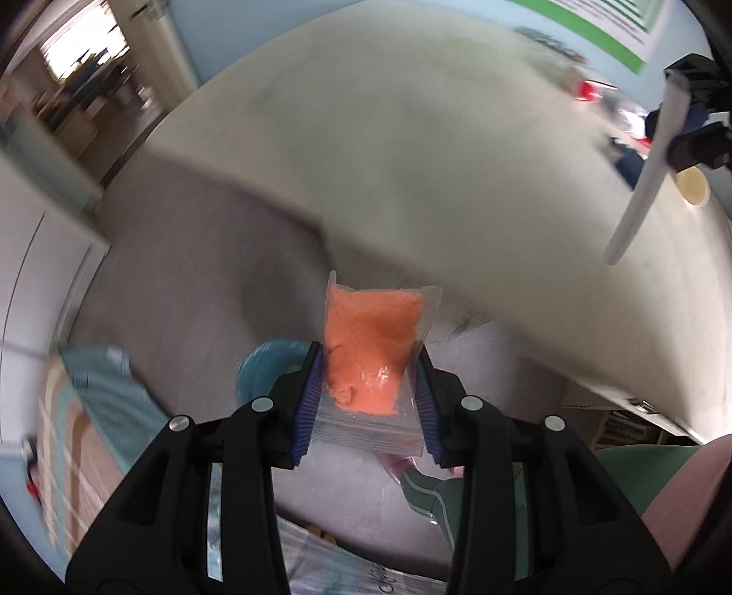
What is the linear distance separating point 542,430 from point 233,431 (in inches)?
3.55

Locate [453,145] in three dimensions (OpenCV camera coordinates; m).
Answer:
(0.076, -0.136, 0.222)

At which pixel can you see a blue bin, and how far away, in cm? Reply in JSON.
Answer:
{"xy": [263, 371], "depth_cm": 67.2}

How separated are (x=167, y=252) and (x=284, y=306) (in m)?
0.701

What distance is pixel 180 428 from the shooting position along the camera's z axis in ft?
0.212

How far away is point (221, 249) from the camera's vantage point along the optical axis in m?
1.060

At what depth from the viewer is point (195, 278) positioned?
1.039 metres

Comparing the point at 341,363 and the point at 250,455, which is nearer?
the point at 250,455

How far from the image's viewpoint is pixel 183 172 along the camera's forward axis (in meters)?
1.184

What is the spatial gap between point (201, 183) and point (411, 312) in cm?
145.3

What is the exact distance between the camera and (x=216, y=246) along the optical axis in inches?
41.93

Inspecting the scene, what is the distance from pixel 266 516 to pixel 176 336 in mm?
1234

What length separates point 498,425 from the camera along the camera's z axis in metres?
0.069

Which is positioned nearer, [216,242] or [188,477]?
[188,477]

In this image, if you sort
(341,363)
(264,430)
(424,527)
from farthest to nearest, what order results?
(424,527) → (341,363) → (264,430)

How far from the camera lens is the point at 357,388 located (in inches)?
4.81

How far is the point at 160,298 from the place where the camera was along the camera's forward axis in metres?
1.029

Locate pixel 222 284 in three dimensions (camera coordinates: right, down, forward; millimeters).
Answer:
(-588, -45, 1025)
